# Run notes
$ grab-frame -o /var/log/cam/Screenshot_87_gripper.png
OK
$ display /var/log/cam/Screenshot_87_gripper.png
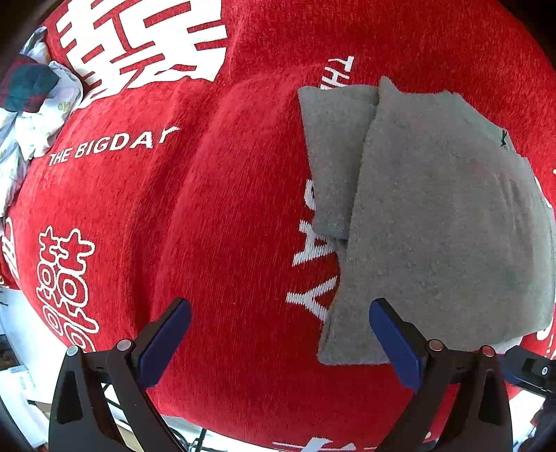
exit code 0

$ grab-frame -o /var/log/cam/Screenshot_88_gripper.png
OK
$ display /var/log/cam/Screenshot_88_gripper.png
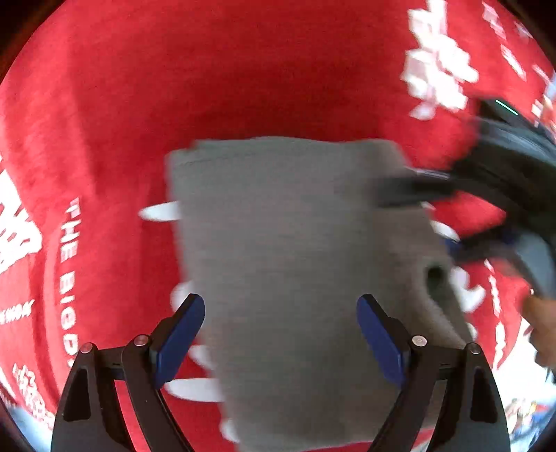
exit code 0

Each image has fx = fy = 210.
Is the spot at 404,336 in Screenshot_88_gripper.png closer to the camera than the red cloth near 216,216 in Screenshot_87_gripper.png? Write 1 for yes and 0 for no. 1
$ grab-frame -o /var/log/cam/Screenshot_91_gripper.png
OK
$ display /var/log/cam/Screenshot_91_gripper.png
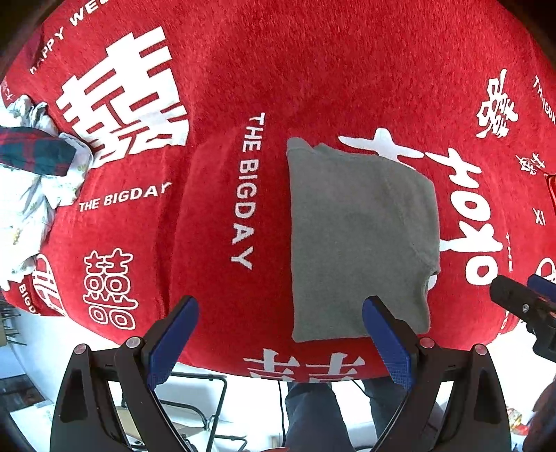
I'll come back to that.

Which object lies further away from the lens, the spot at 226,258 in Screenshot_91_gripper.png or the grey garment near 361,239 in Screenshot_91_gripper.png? spot at 226,258 in Screenshot_91_gripper.png
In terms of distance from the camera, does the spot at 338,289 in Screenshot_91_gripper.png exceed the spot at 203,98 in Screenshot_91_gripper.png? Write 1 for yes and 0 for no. 0
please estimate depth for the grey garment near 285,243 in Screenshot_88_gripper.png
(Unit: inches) 7.7
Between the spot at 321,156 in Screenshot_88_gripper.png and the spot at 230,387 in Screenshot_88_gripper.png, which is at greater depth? spot at 321,156 in Screenshot_88_gripper.png
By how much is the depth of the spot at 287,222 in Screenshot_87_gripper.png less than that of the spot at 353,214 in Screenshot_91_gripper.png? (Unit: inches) 4.8
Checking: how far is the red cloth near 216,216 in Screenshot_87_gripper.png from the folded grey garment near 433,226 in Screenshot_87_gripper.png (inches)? 7.2
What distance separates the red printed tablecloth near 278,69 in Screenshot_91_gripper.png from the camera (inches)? 11.4
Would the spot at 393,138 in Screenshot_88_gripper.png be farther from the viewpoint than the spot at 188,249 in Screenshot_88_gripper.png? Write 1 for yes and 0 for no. 1
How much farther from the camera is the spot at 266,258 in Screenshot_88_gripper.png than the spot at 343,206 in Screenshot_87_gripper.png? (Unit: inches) 1.5
